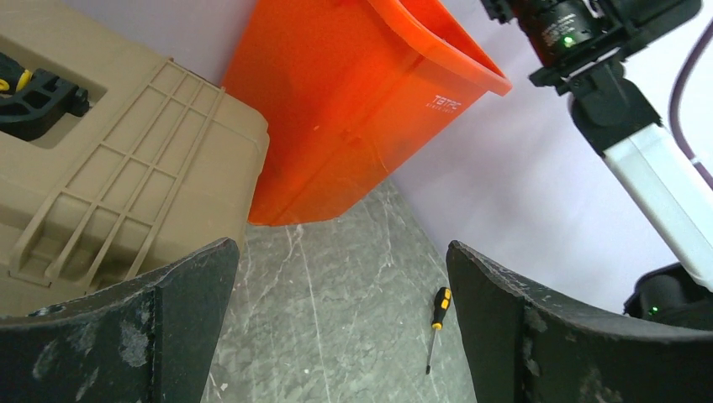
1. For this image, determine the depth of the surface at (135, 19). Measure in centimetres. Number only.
48.0
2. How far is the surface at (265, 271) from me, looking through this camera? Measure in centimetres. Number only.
53.4
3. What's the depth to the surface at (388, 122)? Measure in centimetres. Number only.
46.5
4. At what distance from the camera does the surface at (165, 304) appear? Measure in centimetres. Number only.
9.3
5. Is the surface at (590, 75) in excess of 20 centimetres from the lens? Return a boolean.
True
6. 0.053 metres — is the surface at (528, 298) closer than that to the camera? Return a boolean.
False
